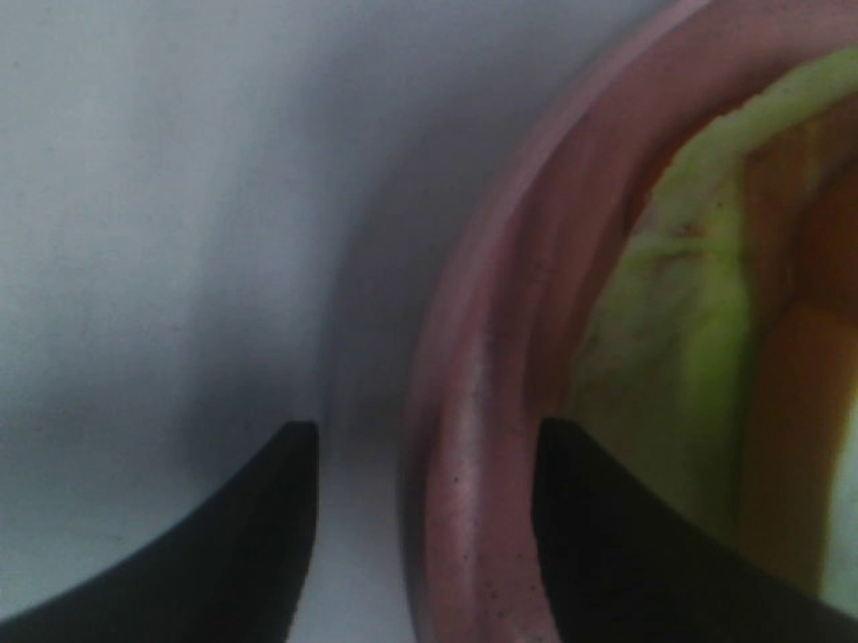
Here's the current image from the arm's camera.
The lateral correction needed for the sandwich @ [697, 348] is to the right.
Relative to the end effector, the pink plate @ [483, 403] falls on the right.
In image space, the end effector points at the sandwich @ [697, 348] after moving up.
